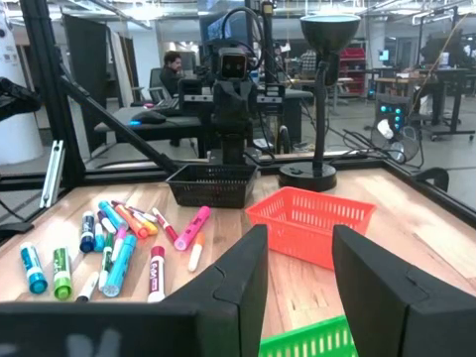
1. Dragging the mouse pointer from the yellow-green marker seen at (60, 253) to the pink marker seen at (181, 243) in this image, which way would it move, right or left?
right
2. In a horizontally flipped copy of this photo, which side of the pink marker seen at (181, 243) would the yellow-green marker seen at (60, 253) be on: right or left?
right
